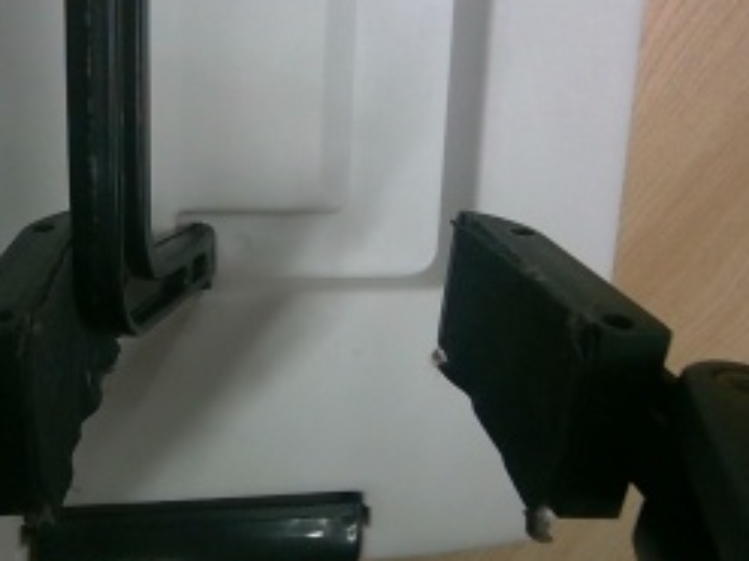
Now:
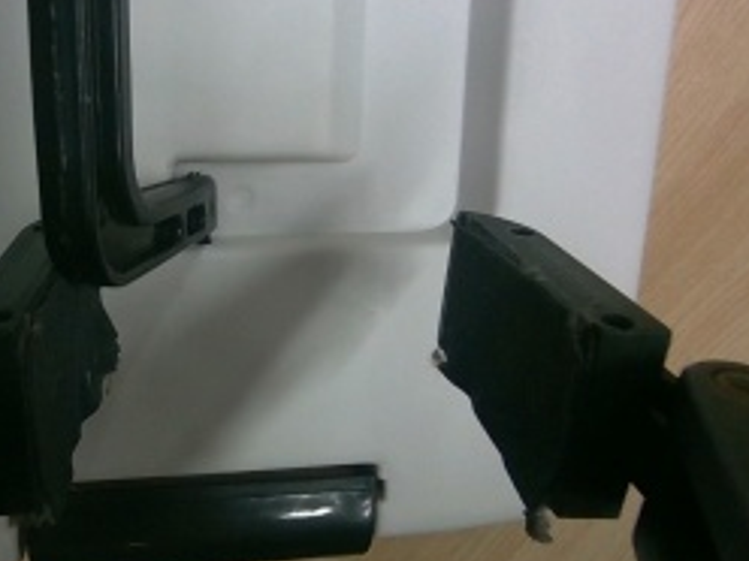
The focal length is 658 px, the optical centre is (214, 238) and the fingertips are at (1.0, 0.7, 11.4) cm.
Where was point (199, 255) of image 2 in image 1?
[201, 298]
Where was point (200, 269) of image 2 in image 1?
[203, 310]
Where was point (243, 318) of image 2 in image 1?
[241, 352]
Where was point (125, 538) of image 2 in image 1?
[127, 557]
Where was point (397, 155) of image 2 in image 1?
[382, 203]
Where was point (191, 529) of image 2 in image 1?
[189, 549]
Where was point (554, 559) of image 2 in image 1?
out of view
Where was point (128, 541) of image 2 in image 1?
[130, 560]
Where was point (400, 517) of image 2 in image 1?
[384, 541]
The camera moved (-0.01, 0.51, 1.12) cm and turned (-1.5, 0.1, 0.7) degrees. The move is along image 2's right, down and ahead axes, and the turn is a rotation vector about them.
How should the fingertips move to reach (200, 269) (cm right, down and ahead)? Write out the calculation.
Same point in image 1: (203, 310)
Lens distortion: small
With the camera's turn undone = (203, 310) rotated by (1.5, -0.1, -0.7) degrees = (203, 293)
Parallax in y = 293 - 269 = 24 px
Pixels from centre = 293 - 238 = 55 px
Depth = (focal length · move down - pixels from centre · move ahead) / parallax = (658 · 0.51 - 55 · 1.12) / 24 = (335.58 - 61.6) / 24 = 273.98 / 24 = 11.4 cm
Right of the camera = (x - centre x) · depth / focal length = (200 - 214) · 11.4 / 658 = -0.2 cm
Down from the camera = (y - centre y) · depth / focal length = (269 - 238) · 11.4 / 658 = 0.5 cm
Offset = (right, down, depth) - fingertips = (-0.2, 0.5, 11.4) - (1.0, 0.7, 11.4) = (-1.2, -0.2, 0.0) cm
Between the fingers? yes
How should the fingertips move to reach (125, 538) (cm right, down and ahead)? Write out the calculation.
Same point in image 1: (127, 557)
Lens distortion: small
With the camera's turn undone = (127, 557) rotated by (1.5, -0.1, -0.7) degrees = (131, 537)
Parallax in x = 131 - 125 = 6 px, too small to triangulate
Estimated depth ≈ 12.5 cm
Right of the camera = (x - centre x) · depth / focal length = (125 - 214) · 12.5 / 658 = -1.7 cm
Down from the camera = (y - centre y) · depth / focal length = (538 - 238) · 12.5 / 658 = 5.7 cm
Offset = (right, down, depth) - fingertips = (-1.7, 5.7, 12.5) - (1.0, 0.7, 11.4) = (-2.7, 5.0, 1.1) cm
Between the fingers? no
